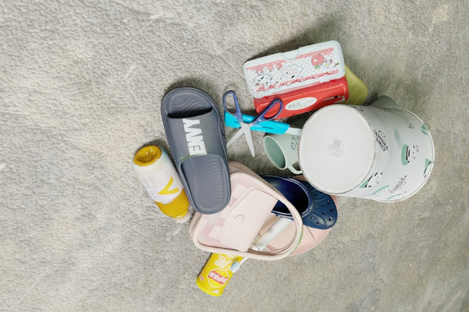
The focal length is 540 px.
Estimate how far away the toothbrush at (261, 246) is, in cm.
126.4
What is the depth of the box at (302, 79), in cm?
110.6
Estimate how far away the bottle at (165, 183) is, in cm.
105.7
